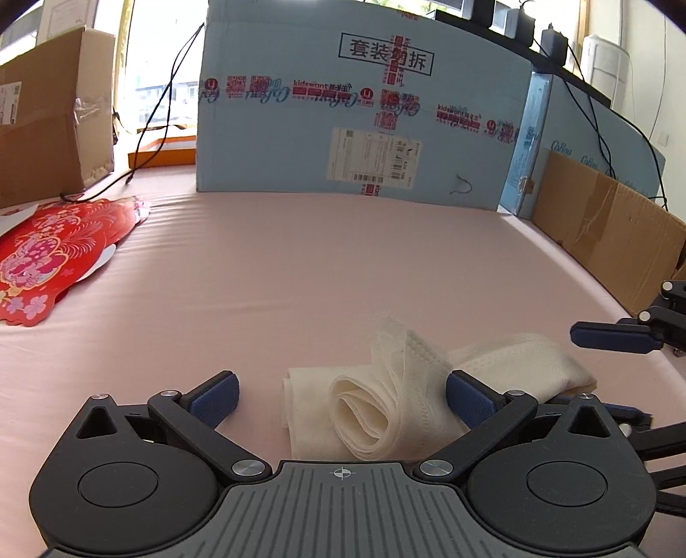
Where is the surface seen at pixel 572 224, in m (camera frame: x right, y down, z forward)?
(0.350, -0.111, 0.393)

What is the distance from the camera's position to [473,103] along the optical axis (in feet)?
1.232

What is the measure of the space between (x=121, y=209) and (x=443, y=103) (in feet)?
1.458

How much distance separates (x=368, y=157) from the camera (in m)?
0.405

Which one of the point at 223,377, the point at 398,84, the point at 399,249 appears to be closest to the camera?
the point at 223,377

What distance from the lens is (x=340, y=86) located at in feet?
1.122

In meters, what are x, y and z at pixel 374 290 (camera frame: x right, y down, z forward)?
(0.023, -0.005, 0.244)

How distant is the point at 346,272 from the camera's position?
26.0 cm

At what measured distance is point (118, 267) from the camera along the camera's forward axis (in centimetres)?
22.2

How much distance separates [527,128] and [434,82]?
21.6cm

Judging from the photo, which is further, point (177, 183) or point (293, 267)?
point (177, 183)

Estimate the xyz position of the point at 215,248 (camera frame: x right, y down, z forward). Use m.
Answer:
(-0.113, -0.043, 0.265)

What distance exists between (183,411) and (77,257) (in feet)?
0.811

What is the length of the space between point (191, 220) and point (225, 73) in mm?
191

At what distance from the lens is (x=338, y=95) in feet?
1.144

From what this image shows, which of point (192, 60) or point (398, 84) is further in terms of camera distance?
point (192, 60)

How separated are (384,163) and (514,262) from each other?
0.713 feet

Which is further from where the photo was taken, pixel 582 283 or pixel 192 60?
pixel 192 60

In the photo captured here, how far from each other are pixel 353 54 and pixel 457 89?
0.154m

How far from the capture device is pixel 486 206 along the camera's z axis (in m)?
0.481

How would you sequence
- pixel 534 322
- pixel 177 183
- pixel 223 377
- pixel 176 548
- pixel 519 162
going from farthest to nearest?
pixel 519 162, pixel 177 183, pixel 534 322, pixel 223 377, pixel 176 548

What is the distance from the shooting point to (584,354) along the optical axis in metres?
0.210

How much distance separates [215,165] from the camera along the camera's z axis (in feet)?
1.202
